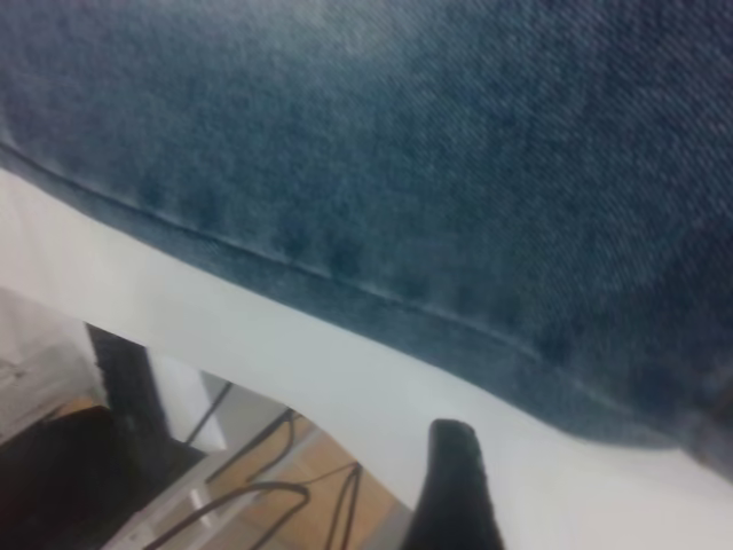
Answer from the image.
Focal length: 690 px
the point at x=603, y=140 distance from viewpoint: 4.6 in.
the point at x=380, y=340 distance from viewpoint: 6.8 in.
the point at x=611, y=42 distance from viewpoint: 4.3 in.
the point at x=538, y=532 distance from viewpoint: 7.0 in.
the point at x=490, y=374 distance from viewpoint: 6.1 in.
